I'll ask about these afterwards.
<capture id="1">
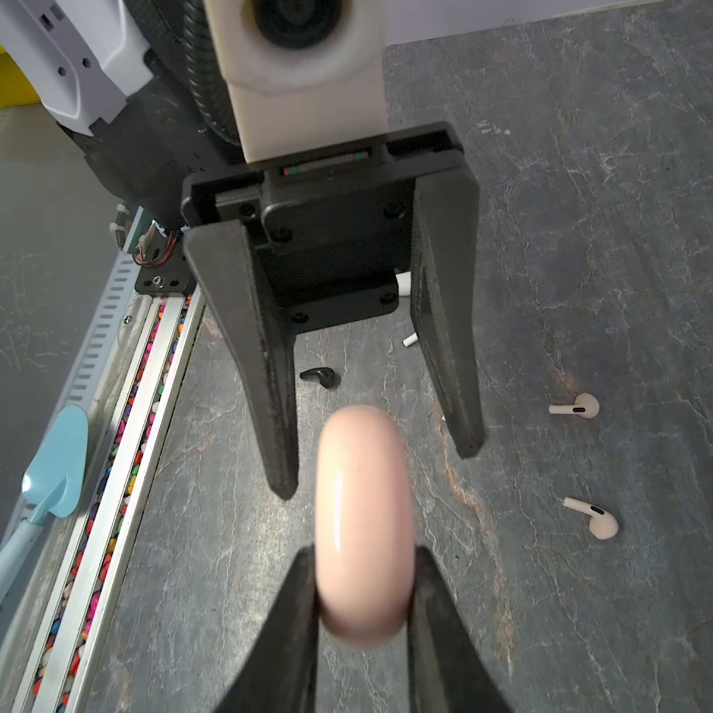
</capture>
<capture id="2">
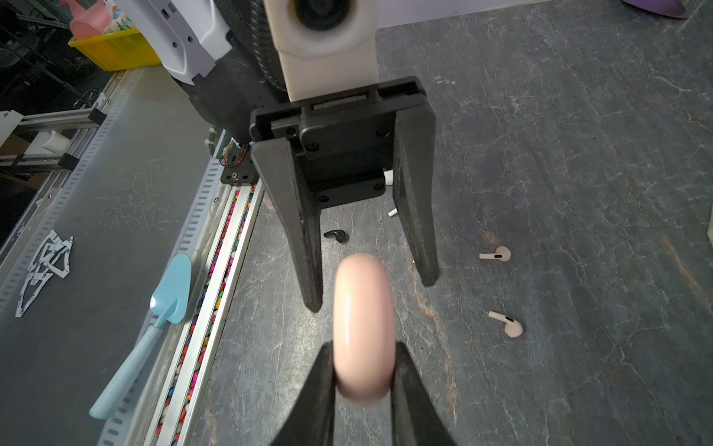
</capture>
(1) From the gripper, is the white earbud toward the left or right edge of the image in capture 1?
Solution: right
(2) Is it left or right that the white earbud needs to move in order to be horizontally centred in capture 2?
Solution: left
